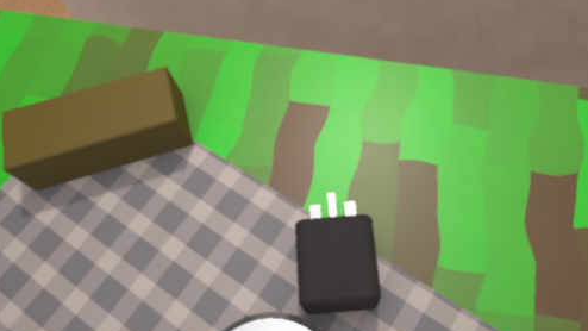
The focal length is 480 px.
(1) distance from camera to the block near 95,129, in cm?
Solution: It's about 31.7 cm away.
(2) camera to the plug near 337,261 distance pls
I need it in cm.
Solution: I'd say 25.8 cm.
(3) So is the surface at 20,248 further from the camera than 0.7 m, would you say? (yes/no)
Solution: no
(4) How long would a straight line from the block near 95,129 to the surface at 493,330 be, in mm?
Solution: 275 mm
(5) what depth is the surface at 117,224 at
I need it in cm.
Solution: The depth is 32.9 cm.
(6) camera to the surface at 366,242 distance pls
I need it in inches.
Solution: The camera is 10.2 in from the surface at 366,242.
